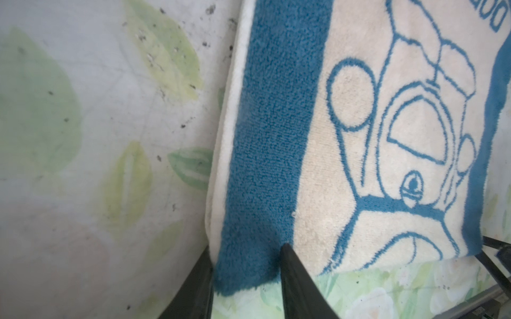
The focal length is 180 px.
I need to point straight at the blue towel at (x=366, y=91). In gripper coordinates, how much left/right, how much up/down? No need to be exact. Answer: Right: 0.07 metres and up: 0.07 metres.
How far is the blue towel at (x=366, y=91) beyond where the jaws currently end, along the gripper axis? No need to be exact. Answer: About 0.05 metres.
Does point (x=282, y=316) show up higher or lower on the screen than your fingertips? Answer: Lower.
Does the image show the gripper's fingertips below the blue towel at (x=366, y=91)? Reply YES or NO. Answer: YES.
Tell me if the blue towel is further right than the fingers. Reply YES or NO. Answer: YES.
